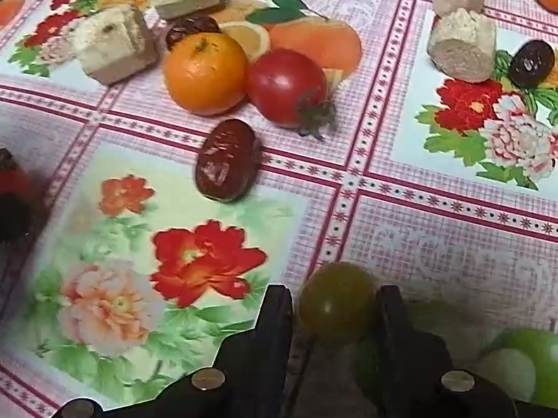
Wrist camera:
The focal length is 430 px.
- Would the green tomato at (337, 303) have to shift right in the image to move horizontally toward the dark date at (226, 160)?
- no
- If you slide a sheet of paper up over the printed photo from its bottom edge, which of the dark date at (226, 160) or the red tomato at (288, 86) gets hidden first?
- the dark date
- Suppose the green tomato at (337, 303) is to be moved into the dark date at (226, 160)'s column of the photo. Is the needed shift toward the left?
- yes
